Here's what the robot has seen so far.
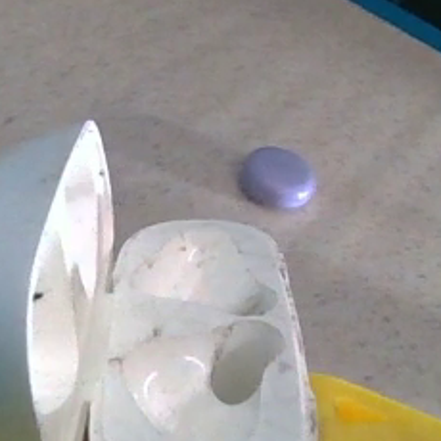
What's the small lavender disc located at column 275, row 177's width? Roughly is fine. 51 mm.
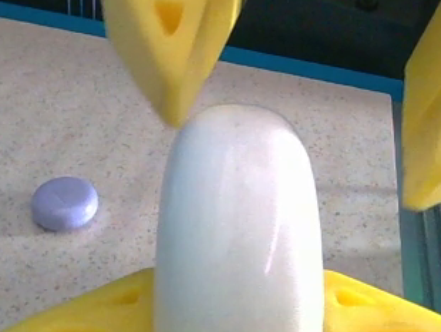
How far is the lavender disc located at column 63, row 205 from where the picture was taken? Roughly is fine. 411 mm.
